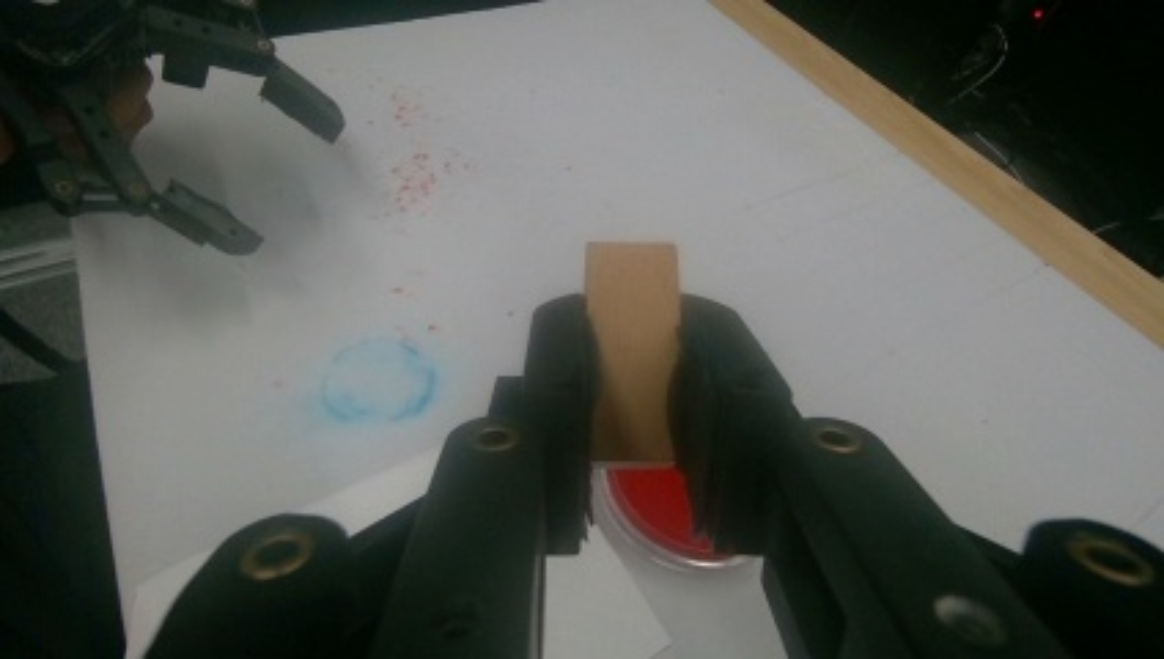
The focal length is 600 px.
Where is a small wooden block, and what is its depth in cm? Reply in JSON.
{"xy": [632, 267], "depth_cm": 9.8}
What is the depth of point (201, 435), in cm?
24.0
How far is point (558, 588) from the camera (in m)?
0.221
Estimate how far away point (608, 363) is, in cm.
9.6
